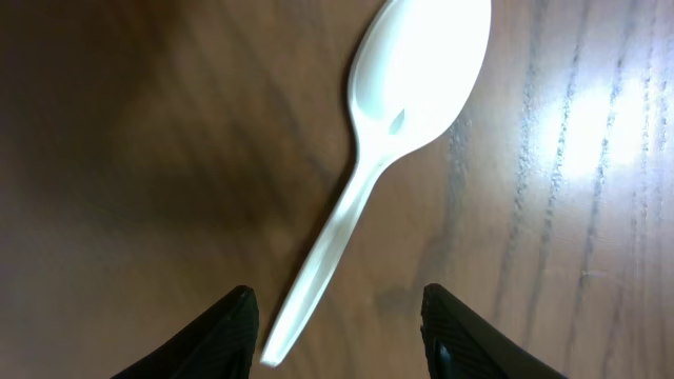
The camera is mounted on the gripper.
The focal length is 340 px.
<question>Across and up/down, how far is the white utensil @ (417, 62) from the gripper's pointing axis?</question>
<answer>Right: 2.6 centimeters, then up: 6.3 centimeters</answer>
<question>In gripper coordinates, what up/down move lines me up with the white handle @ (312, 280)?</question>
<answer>Down: 2.2 centimeters</answer>
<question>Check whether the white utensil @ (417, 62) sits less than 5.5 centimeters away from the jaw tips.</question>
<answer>No</answer>
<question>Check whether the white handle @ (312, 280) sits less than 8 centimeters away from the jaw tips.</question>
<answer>Yes</answer>
